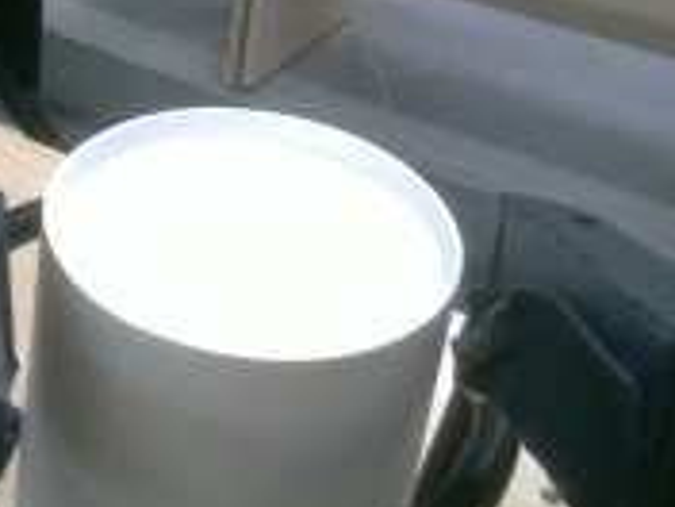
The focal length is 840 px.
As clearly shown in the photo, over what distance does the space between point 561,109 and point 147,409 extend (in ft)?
6.358

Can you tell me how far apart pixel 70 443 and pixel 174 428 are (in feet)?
0.049

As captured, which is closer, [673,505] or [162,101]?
[673,505]

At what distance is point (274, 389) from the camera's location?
83 mm

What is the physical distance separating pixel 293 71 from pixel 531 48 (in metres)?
0.660

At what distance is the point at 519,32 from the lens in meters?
2.234

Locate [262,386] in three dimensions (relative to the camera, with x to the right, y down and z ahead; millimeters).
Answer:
(-8, 13, 83)

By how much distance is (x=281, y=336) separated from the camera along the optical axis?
8.5 cm

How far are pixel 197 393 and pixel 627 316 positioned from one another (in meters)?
0.040

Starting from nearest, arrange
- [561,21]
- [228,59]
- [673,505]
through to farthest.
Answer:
[673,505] → [561,21] → [228,59]

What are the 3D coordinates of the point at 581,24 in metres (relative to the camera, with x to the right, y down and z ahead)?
(0.392, -0.378, 1.451)

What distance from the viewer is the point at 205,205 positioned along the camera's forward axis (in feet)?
0.325

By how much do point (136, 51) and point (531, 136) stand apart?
867 millimetres

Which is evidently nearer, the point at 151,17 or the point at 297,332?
the point at 297,332

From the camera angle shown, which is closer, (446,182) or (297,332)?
(297,332)

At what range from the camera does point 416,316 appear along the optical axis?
0.298 feet

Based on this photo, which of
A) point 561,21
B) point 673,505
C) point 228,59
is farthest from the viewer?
point 228,59

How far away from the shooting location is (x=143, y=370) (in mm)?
83

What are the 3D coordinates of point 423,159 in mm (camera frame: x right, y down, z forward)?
(158, -182, 1657)

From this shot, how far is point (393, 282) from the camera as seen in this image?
9.5 centimetres

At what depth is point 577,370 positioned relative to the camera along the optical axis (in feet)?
0.284

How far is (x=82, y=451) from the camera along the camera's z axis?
90 mm

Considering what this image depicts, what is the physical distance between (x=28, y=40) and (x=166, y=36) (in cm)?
58.0
